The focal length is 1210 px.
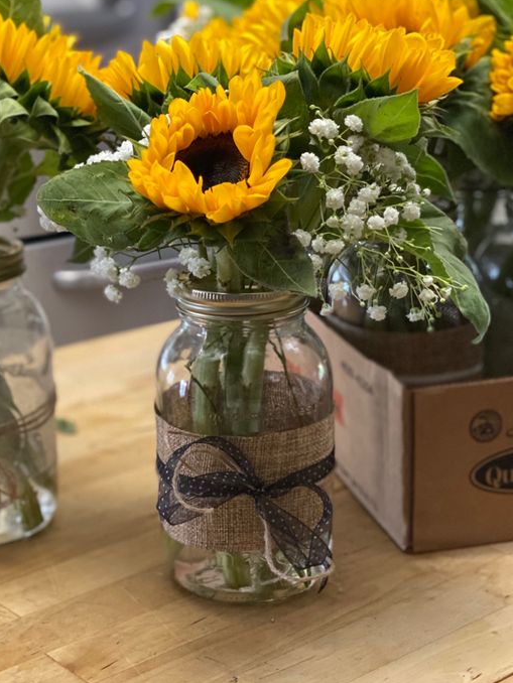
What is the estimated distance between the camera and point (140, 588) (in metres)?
0.87

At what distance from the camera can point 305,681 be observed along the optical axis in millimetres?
758

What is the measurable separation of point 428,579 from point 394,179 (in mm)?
303

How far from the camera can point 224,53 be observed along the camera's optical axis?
2.59 feet

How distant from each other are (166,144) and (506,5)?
0.44 m

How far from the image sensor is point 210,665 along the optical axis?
777mm

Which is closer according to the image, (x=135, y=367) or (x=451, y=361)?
(x=451, y=361)

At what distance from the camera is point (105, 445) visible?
1098 mm

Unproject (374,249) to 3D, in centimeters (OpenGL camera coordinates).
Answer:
(8, 6, -80)

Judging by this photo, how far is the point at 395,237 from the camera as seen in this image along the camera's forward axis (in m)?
0.76

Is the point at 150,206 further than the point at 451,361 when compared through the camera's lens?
No

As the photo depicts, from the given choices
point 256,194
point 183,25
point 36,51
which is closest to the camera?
point 256,194

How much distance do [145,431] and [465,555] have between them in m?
0.34

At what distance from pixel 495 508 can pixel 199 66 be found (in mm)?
402

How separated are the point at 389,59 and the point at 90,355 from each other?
0.62 m

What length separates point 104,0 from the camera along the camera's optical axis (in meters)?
3.16

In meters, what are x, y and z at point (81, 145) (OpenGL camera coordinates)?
(-0.12, 0.14, -0.85)

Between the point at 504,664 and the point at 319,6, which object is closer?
the point at 504,664

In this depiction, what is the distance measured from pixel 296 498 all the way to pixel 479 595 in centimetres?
15

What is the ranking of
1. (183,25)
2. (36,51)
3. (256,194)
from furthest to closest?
(183,25) → (36,51) → (256,194)

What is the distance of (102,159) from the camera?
2.45ft

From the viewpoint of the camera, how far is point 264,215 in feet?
2.36

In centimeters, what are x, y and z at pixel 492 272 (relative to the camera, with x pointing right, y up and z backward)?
(20, 6, -104)
